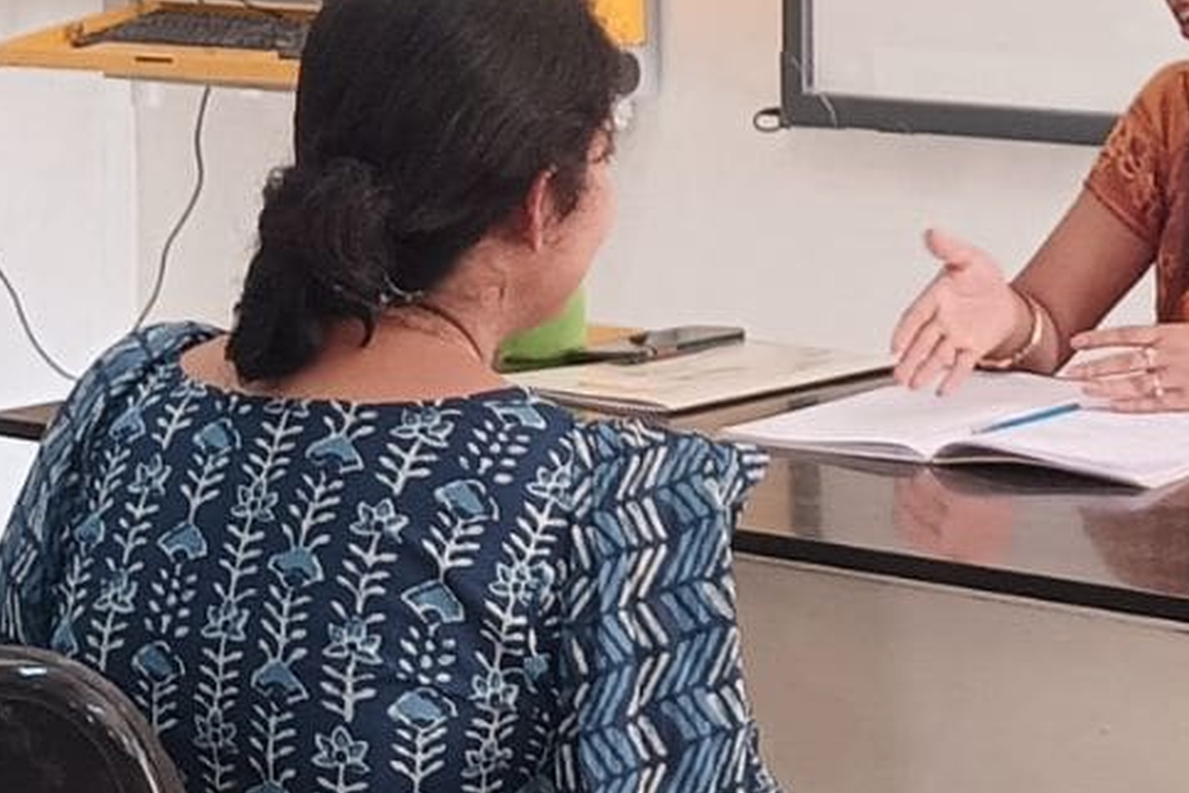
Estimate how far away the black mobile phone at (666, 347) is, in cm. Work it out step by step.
Edge pixels: (581, 347), (744, 342)
Physical span parallel to the image plane: about 13.7 cm
Apparent span = sqrt((744 - 581)^2 + (347 - 342)^2) = 163 px
Focal length: about 3410 px
Distance = focal length * physical span / apparent span = 3410 * 13.7 / 163 = 286.6 cm
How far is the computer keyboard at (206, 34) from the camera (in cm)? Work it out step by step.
Edge pixels: (86, 32), (303, 44)
Physical span parallel to the image plane: about 28.1 cm
Apparent span = sqrt((303 - 86)^2 + (44 - 32)^2) = 217 px
Distance = focal length * physical span / apparent span = 3410 * 28.1 / 217 = 441.6 cm
